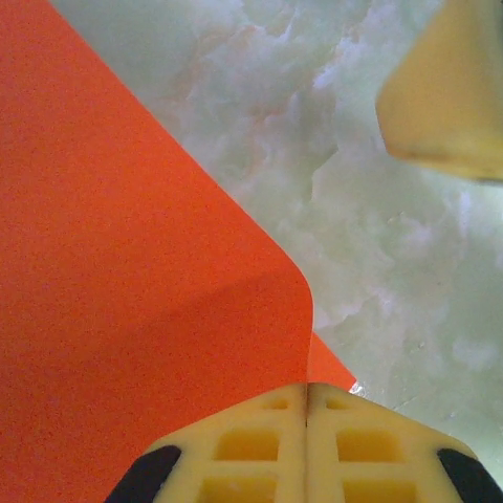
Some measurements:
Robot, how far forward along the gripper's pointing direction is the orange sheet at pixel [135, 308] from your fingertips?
3 cm
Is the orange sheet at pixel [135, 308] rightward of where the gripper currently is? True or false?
false
